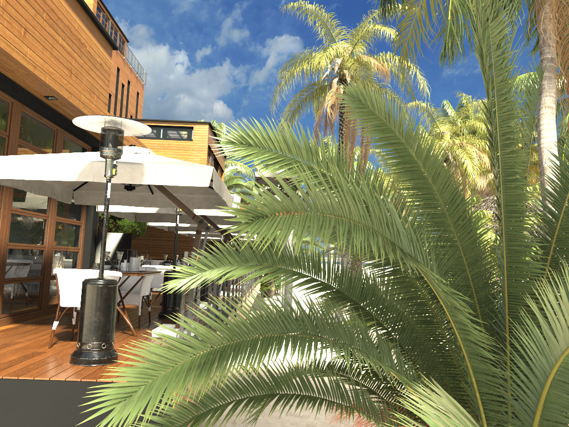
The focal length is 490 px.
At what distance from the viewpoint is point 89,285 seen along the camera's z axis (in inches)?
169

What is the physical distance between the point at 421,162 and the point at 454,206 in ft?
1.54

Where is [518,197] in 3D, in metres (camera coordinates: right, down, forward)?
(1.33, -0.04, 2.79)

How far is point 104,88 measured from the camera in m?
9.02

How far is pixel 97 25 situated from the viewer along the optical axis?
8.46 meters

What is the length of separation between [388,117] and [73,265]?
20.7ft

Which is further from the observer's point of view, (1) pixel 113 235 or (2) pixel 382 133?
(1) pixel 113 235

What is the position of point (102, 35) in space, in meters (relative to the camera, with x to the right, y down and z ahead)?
(-3.25, -3.00, 8.80)

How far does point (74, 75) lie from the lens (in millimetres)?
7657

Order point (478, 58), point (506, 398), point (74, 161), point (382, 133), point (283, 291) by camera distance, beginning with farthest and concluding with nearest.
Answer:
point (283, 291) > point (74, 161) > point (382, 133) > point (478, 58) > point (506, 398)

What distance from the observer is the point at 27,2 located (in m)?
6.17

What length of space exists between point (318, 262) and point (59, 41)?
554 cm

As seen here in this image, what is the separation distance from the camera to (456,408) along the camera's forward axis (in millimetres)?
2235

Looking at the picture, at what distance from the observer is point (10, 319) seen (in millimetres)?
6327

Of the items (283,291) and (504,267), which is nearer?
(504,267)

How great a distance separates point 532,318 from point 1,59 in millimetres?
5566

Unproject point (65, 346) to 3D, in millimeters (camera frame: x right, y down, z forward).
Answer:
(-2231, 1445, 5015)

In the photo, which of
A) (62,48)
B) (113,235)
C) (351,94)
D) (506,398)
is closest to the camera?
(506,398)

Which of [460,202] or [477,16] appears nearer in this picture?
[477,16]

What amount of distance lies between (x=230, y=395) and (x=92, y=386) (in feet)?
4.05

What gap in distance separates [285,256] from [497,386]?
1727 millimetres

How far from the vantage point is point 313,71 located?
20366mm

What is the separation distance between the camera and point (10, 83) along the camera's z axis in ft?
19.3
